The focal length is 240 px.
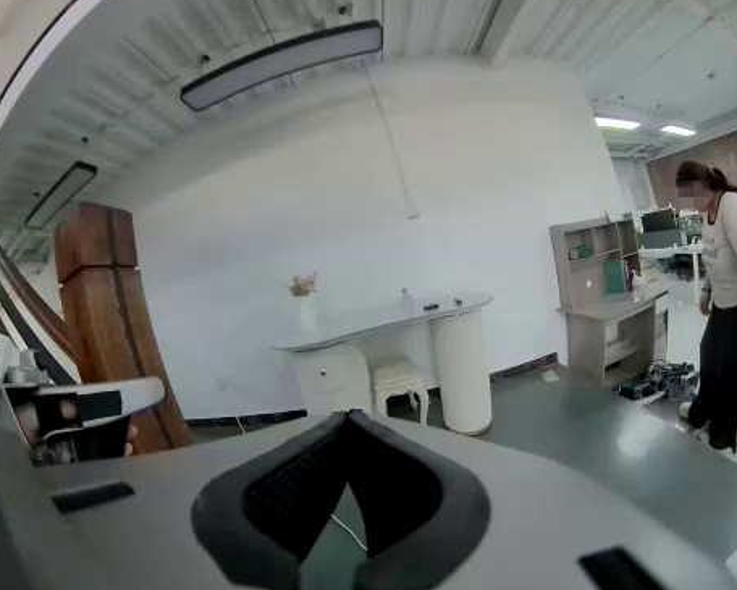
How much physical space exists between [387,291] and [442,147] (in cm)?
106.0

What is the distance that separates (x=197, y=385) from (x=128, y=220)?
183.0cm

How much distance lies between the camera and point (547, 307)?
1584 millimetres

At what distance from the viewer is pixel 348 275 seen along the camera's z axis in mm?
1602

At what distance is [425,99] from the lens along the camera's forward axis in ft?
4.78

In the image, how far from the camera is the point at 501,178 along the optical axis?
150.2 centimetres

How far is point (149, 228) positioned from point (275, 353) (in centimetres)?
156.2

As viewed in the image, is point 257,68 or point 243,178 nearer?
point 257,68

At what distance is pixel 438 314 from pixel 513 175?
4.050 ft

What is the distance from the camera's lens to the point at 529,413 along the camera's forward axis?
1204 mm

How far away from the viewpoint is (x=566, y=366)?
5.161 ft

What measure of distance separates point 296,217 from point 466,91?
157.2 centimetres

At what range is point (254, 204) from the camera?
61.75 inches

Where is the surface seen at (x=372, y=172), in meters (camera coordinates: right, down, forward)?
(0.034, -0.819, 1.526)

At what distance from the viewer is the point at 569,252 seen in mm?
1426

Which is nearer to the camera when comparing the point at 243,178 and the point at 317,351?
the point at 317,351

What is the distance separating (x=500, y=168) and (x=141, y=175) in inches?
117.47

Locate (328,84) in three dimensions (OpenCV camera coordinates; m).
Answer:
(-0.273, -1.562, 1.460)

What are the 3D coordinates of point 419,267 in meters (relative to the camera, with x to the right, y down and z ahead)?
(0.335, -0.179, 1.584)

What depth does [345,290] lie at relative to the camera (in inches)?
63.51

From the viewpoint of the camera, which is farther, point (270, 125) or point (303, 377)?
point (270, 125)
